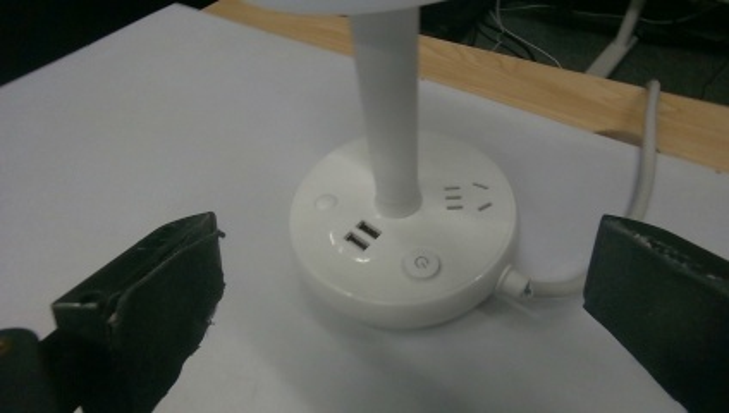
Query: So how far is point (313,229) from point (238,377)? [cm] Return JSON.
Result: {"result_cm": 7.8}
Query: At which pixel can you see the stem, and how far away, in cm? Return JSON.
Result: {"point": [387, 110], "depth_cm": 14.1}
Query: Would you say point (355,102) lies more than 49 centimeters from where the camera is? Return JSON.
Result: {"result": false}
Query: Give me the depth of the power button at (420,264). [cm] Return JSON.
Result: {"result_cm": 16.6}
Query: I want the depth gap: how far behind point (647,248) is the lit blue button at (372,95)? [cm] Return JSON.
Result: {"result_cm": null}
